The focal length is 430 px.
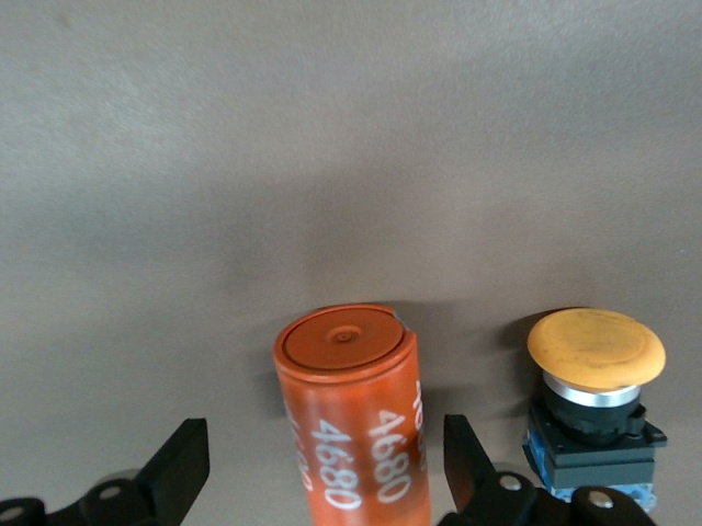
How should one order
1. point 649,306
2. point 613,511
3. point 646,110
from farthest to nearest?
point 649,306, point 646,110, point 613,511

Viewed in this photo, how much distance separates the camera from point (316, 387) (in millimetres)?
120

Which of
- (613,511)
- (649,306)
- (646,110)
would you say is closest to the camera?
(613,511)

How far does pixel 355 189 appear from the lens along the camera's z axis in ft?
0.456

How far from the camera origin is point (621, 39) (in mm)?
120

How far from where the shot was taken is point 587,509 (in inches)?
3.72

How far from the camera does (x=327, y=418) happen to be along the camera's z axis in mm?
121

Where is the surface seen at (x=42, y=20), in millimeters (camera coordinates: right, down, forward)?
(-92, -73, 125)

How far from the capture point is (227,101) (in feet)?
0.430

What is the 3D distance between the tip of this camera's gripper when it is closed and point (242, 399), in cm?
3.6

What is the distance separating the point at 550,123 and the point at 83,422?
0.696 ft

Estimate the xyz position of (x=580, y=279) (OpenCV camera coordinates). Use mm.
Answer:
(79, 4, 147)

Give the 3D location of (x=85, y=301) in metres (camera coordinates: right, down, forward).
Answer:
(-0.101, 0.013, 0.158)

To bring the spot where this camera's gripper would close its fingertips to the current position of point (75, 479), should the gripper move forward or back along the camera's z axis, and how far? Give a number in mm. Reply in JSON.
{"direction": "forward", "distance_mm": 26}

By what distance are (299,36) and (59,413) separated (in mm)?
177

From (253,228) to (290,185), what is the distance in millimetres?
20

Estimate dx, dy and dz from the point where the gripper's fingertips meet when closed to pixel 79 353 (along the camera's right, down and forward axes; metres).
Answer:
(-0.098, -0.028, 0.002)

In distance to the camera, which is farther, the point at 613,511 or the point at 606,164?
the point at 606,164

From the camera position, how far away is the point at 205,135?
0.135 m

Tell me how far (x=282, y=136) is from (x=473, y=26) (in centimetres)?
6.5

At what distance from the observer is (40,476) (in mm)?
191

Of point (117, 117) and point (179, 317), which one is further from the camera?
point (179, 317)

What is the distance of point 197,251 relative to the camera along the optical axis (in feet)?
0.489

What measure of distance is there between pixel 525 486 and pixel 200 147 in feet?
0.443

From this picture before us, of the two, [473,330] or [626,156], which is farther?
[473,330]

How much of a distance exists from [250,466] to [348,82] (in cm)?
15.8

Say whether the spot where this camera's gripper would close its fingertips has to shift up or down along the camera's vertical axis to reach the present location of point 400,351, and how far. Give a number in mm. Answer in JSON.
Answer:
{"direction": "up", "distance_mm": 37}
